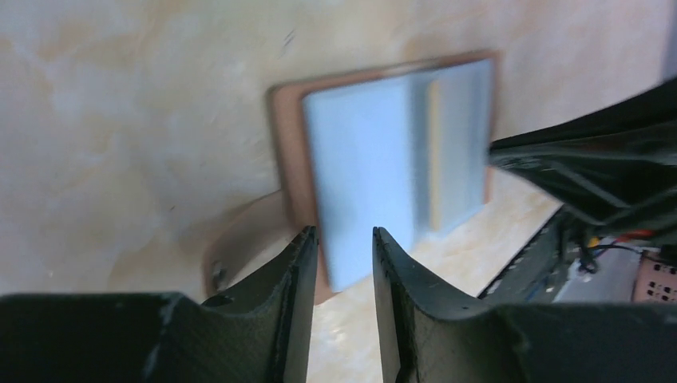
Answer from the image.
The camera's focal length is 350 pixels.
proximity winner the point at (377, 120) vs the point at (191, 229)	point at (191, 229)
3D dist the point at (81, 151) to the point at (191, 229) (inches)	1.7
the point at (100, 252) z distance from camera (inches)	4.4
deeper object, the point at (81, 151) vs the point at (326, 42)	point at (326, 42)
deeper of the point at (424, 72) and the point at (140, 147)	point at (424, 72)
